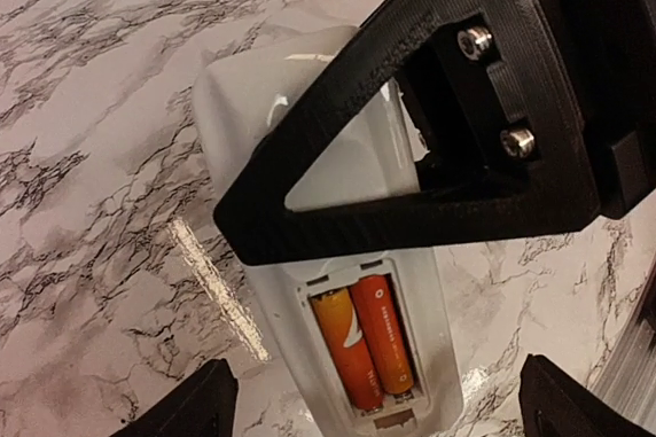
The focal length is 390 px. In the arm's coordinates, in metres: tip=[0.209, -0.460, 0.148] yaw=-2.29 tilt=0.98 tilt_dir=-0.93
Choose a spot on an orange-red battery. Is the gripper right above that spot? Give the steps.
Orange-red battery: pixel (372, 294)
Spot straight below the gripper: (369, 383)
Gap right in the picture ~ -0.005 m
Gap up in the picture ~ 0.022 m
Picture right, in the arm's axes = (cos(yaw), sin(yaw)) = (cos(-2.29), sin(-2.29)) = (-0.659, -0.752)
Picture up, in the arm's axes = (-sin(yaw), cos(yaw)) = (0.752, -0.659)
Move = gap right * picture right + gap up * picture up = -0.005 * (-0.659, -0.752) + 0.022 * (0.752, -0.659) = (0.020, -0.011) m
Goal = tip + move = (0.209, -0.460) + (0.020, -0.011) = (0.229, -0.471) m
Length of the move = sqrt(0.020**2 + (-0.011)**2) = 0.023 m
Lined up (within 0.02 m)? 0.023 >= 0.02, so no
